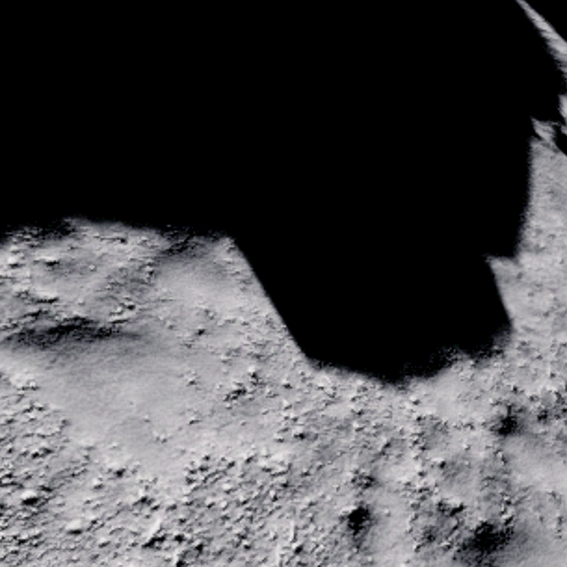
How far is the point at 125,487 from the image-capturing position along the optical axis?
4.14 metres

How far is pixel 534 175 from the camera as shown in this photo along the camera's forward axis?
1235 cm

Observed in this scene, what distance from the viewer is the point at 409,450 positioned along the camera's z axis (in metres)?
5.74

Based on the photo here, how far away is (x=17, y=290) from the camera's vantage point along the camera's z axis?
189 inches

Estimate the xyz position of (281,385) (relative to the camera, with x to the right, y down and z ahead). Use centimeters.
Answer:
(-3, 96, 550)

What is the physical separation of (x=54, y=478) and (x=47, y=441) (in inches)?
11.0

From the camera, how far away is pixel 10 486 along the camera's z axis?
3.77m

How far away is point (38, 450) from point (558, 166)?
495 inches

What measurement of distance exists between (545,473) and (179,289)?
173 inches

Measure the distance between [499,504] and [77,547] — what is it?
159 inches

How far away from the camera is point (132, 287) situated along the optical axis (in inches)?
214

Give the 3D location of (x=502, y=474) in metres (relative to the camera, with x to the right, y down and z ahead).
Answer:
(2.22, 1.98, 6.16)

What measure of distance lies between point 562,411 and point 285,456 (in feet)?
13.7

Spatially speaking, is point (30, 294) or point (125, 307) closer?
point (30, 294)

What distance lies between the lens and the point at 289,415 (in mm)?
5300

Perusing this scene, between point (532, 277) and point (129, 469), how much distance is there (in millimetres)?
7273

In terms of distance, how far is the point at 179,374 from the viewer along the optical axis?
502 centimetres

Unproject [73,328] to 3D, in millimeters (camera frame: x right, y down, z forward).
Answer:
(-1747, 381, 4818)

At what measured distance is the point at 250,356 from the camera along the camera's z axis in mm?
5556
